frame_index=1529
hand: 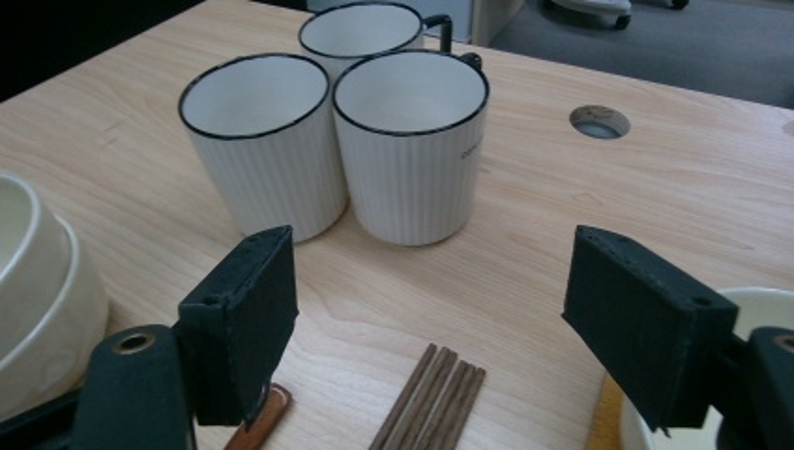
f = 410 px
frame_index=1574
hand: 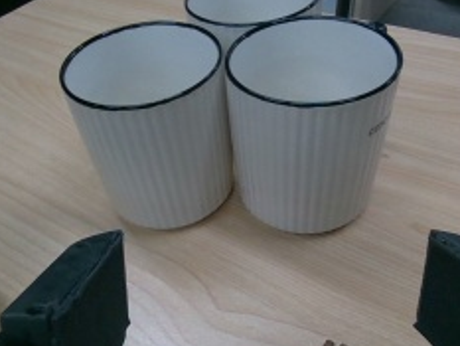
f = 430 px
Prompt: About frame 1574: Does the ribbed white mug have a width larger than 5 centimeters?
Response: yep

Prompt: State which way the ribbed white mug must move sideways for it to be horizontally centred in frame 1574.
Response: right

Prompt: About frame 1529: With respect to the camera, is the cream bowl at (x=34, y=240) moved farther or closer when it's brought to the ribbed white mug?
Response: farther

